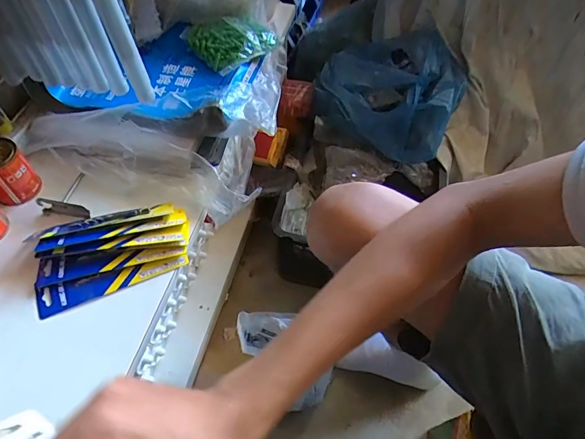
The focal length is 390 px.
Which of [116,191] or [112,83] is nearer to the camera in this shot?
[112,83]

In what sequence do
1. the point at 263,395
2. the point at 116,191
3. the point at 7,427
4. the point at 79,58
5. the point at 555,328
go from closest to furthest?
the point at 263,395, the point at 7,427, the point at 555,328, the point at 79,58, the point at 116,191

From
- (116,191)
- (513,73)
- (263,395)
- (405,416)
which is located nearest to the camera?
(263,395)

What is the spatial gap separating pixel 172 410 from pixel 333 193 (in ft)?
0.80

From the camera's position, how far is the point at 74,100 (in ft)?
1.78

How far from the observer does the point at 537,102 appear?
911 millimetres

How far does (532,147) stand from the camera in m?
0.92

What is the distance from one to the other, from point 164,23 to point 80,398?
557mm

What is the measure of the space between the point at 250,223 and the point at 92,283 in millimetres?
419

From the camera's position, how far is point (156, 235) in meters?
0.46

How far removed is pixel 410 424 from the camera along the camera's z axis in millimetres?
702

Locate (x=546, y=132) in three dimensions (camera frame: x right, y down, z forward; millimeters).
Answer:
(598, -204, 920)

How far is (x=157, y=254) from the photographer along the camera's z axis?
46.6cm

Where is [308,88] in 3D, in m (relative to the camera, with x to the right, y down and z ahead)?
(0.035, -0.297, 0.887)

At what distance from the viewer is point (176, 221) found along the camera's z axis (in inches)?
18.72

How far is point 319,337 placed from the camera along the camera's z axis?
27.3 cm

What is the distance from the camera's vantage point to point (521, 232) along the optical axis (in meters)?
0.29

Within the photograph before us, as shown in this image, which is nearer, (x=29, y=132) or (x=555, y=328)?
(x=555, y=328)

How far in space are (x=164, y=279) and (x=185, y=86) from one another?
11.40 inches

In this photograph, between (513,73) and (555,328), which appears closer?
(555,328)

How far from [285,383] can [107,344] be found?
0.31 metres

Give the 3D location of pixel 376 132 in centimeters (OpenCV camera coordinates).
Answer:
(17.2, -17.9, 80.0)

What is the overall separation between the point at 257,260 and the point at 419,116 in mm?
454
